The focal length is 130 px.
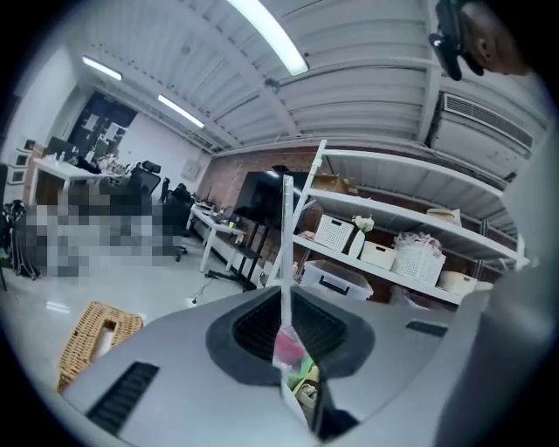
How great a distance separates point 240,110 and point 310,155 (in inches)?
66.97

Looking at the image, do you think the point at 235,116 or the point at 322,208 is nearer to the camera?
the point at 322,208

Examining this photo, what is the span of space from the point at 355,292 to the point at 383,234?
961 millimetres

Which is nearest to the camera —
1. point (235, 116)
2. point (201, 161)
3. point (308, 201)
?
point (308, 201)

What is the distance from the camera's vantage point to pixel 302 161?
2.049 meters

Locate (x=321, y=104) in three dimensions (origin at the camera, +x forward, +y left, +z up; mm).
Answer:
(1471, -573, 1724)

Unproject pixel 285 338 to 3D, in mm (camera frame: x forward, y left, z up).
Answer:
(862, -25, -928)

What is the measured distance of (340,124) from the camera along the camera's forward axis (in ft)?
5.597

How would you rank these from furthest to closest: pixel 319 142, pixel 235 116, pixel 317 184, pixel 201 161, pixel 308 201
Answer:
pixel 201 161, pixel 235 116, pixel 319 142, pixel 308 201, pixel 317 184

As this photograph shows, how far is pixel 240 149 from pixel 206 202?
154.2 cm

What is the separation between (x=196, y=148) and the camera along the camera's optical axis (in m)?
3.647

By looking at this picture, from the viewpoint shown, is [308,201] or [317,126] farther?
[317,126]

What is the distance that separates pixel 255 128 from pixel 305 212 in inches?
99.06

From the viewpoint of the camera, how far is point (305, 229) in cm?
173.2

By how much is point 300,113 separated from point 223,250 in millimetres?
2835

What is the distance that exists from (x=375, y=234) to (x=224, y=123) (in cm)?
376.5

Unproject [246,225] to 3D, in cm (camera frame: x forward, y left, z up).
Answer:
(223.8, 61.3, -3.8)

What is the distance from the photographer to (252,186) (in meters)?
1.795

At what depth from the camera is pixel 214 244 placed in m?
2.626

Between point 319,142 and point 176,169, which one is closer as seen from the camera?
point 319,142

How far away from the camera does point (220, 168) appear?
3.470 metres

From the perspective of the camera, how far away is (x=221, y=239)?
2.537 metres

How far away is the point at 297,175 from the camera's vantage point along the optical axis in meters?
1.410
